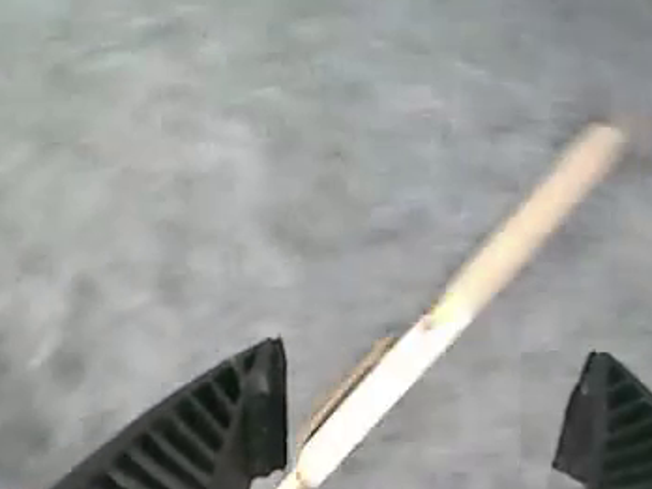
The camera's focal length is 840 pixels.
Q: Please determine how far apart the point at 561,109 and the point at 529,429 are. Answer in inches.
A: 3.5 in
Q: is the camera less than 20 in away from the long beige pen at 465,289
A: Yep
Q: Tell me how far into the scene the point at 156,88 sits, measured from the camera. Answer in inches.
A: 9.9 in
